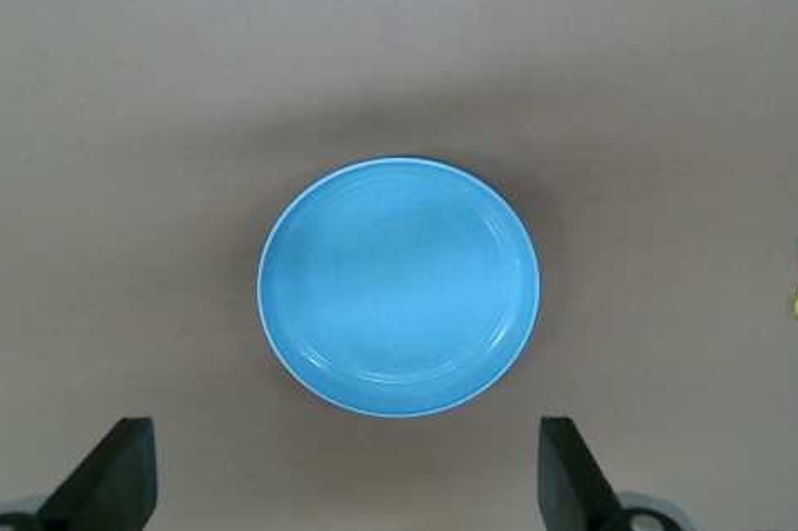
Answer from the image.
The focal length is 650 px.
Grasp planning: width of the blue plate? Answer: Roughly 196 millimetres.
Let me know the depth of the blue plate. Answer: About 471 millimetres.
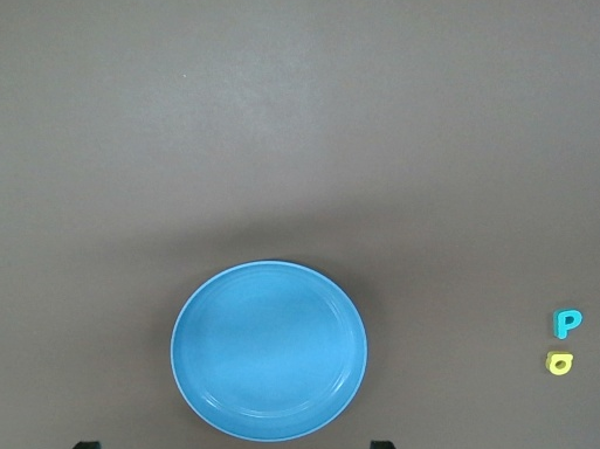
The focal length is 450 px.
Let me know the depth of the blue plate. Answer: About 472 millimetres.
